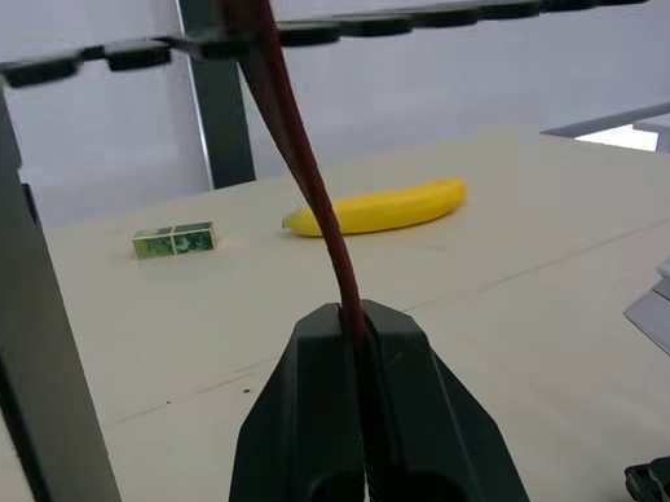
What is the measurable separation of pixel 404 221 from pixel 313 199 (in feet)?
1.379

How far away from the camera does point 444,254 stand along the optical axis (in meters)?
0.443

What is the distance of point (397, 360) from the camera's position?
71 mm

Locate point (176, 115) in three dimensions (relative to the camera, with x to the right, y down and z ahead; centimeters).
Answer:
(-23.9, -20.3, 75.8)

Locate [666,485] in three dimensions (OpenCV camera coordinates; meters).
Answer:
(0.113, 0.080, 0.174)

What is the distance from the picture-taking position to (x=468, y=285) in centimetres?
38.6

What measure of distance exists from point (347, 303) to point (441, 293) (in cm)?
30.9

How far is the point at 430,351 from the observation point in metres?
0.073

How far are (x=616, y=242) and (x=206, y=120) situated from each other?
0.563 m

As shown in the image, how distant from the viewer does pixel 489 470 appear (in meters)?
0.061

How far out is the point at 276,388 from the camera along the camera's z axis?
2.78 inches

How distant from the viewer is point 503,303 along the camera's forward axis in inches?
14.06

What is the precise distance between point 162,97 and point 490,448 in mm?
775

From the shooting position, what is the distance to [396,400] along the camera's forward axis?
0.065 meters

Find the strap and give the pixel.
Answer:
(286, 101)
